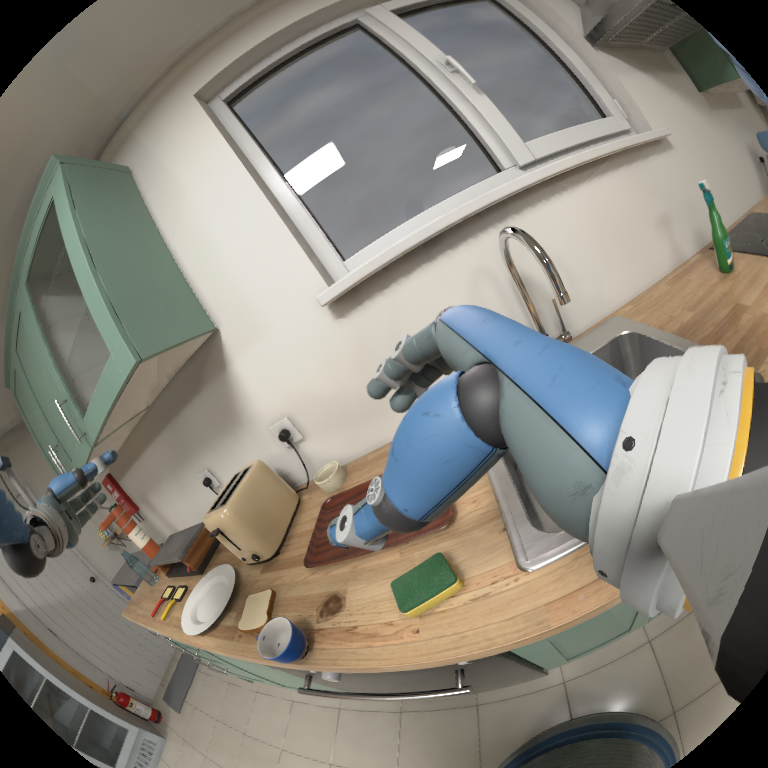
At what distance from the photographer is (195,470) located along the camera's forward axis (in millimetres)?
972

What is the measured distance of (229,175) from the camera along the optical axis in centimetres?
57.3

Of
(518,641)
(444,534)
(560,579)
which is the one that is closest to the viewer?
(518,641)

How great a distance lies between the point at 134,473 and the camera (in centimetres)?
105.4

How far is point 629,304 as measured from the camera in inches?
24.09

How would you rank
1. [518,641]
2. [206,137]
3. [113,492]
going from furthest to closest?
[113,492] > [206,137] > [518,641]

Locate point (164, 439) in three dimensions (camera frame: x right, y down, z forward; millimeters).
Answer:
(-898, 227, 930)

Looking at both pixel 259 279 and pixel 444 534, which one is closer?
pixel 444 534

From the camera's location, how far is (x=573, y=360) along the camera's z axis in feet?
0.274

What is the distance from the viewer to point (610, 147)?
411mm

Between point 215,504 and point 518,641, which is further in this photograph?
point 215,504

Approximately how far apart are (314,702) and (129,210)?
85.72 inches

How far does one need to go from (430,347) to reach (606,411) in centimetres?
15.7

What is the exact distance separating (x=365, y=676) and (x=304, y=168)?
303.4 cm

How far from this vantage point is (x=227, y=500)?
621 mm

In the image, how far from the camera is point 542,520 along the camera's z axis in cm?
50.1

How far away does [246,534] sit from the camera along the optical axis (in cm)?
59.2

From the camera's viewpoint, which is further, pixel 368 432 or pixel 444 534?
pixel 368 432

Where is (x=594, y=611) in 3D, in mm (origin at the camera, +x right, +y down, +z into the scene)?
(241, 260, 193)

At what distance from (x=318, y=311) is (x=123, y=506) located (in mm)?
1774

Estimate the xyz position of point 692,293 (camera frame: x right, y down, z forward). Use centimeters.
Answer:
(83.1, -24.4, 42.7)

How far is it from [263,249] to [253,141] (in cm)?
40.1

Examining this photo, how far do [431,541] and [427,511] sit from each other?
37.8cm
